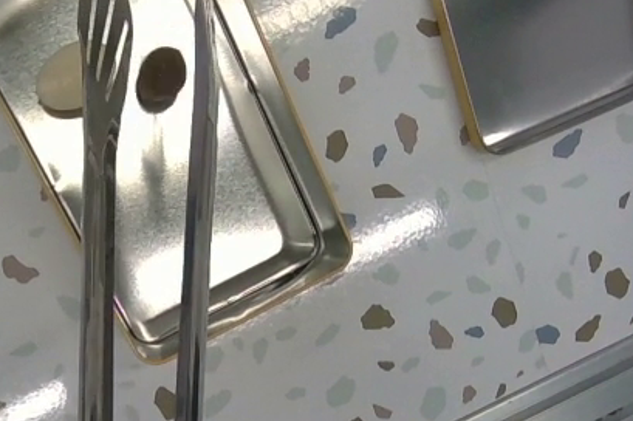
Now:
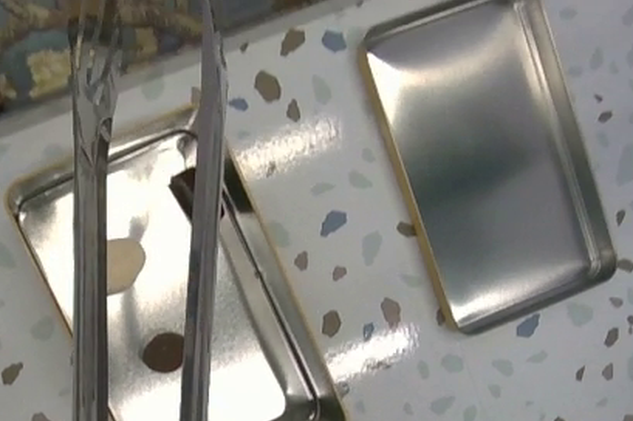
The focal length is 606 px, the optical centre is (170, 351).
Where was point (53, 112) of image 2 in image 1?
out of view
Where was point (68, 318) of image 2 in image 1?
[34, 144]
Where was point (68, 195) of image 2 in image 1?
out of view
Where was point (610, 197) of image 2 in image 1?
out of view
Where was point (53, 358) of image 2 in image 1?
[20, 193]
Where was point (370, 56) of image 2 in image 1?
out of view
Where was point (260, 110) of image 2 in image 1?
out of view
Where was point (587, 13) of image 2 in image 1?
out of view
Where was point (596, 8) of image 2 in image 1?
out of view
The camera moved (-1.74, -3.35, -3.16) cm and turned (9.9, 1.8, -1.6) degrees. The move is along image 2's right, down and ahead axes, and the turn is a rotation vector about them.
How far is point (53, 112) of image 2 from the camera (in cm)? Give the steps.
Match in image 1: out of view, so can't triangulate
Depth by eye ~ 33.8 cm
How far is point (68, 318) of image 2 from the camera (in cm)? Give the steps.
Match in image 1: (34, 144)
Lens distortion: small
Corrected for the turn = (34, 144) rotated by (-9.9, -1.8, 1.6) degrees = (24, 251)
Parallax in y = 251 - 318 = -67 px
Pixels from centre = 251 - 351 = -100 px
Depth = (focal length * move down - pixels from centre * move ahead) / parallax = (606 * (-3.35) - (-100) * (-3.16)) / (-67) = (-2030.1 - 316) / (-67) = -2346.1 / (-67) = 35.0 cm
